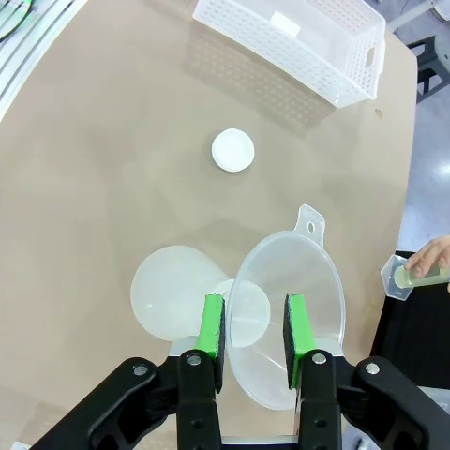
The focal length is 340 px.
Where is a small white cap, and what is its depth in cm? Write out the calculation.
Position in the image: (232, 145)
Edges: (233, 128), (233, 172)
Size in pixels = 172 − 128 = 44 px
Real size ≈ 5.6 cm
Depth = focal length × real size / size in pixels = 340 × 5.6 / 44 = 43.3 cm
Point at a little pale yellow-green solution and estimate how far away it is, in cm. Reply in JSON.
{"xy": [405, 278], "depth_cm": 41.4}
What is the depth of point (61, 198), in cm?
32.2
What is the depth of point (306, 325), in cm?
13.1
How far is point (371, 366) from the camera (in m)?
0.10
